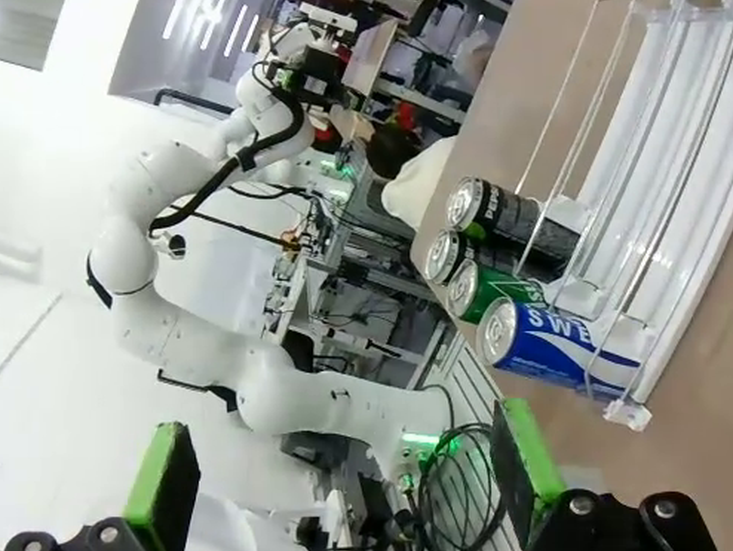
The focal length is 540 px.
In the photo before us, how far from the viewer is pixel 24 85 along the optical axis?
346.0 cm

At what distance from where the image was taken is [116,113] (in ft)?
12.15

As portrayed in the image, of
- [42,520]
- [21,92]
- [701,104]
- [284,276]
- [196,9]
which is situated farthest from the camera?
[196,9]

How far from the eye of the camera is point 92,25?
350.0 centimetres

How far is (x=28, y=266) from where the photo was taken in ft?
12.54

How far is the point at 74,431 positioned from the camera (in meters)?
2.78

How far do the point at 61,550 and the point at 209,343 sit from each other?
80.8 centimetres

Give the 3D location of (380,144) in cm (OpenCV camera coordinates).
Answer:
(5.8, -53.8, 217.7)

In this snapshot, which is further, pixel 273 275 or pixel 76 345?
pixel 76 345

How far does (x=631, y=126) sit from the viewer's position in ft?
1.61

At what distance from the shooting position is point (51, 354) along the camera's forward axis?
3254 mm

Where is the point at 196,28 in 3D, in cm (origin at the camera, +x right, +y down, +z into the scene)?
(-162.4, -236.1, 462.0)

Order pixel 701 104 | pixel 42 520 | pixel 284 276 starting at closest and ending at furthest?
pixel 701 104 < pixel 42 520 < pixel 284 276

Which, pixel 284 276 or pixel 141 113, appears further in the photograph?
pixel 141 113

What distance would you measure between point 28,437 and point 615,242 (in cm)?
311.6

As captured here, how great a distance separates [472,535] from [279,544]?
41.5 cm

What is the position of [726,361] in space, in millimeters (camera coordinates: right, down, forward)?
(258, 61, 322)

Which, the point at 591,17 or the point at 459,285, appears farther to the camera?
the point at 591,17

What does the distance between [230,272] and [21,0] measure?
2.99m

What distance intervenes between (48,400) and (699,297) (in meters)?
3.43

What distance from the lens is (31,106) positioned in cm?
351.6

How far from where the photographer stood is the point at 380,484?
1.16 meters

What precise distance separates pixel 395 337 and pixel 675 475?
10.397 ft
